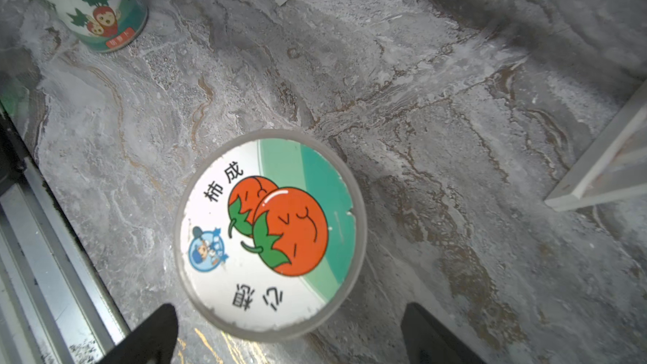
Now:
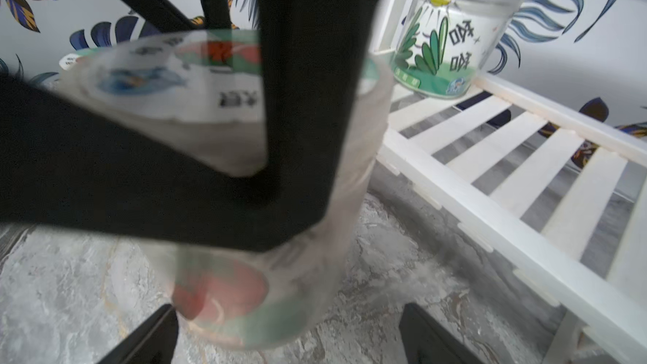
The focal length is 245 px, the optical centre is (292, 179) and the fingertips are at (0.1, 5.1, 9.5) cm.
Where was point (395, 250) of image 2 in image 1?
[426, 38]
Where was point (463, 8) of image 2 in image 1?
out of view
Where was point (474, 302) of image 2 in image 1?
[532, 70]
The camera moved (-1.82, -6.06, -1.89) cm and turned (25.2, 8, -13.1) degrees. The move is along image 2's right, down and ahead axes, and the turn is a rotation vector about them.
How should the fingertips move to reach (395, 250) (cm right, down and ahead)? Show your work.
Same point in image 1: (426, 38)
Lens distortion: small, but non-square pixels can throw off triangulation
Depth ≈ 28.2 cm
Right of the camera ≈ 11.8 cm
Down from the camera ≈ 7.6 cm
Offset = (right, down, depth) - fingertips = (11.8, 7.6, 28.2) - (0.1, 5.1, 9.5) = (11.7, 2.5, 18.7) cm
Is that point where the fingertips would close? no
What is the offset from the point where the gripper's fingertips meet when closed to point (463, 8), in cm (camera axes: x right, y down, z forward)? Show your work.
Same point in image 1: out of view, so can't triangulate
Depth ≈ 19.5 cm
Right of the camera ≈ 13.7 cm
Down from the camera ≈ -12.7 cm
Offset = (right, down, depth) - fingertips = (13.7, -12.7, 19.5) - (0.1, 5.1, 9.5) = (13.6, -17.8, 10.0) cm
Is that point where the fingertips would close? no
